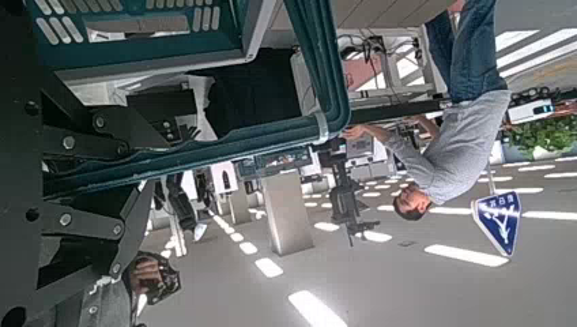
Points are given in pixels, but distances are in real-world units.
need distance pixel <256, 117> to pixel <199, 228>
Answer:
I get 1.12 m.
Would pixel <444, 91> be more than 1 m from the camera in this shot? (yes/no)
Answer:
yes
Pixel <237, 117> is how far from the camera?
Answer:
Depth: 2.44 m.
What's the depth to pixel <170, 200>?
Answer:
Estimated at 2.54 m.
what depth is pixel <368, 143> at
Answer:
Around 2.34 m.
Say how far pixel <237, 117> is from pixel <170, 200>.
Answer:
roughly 0.93 m
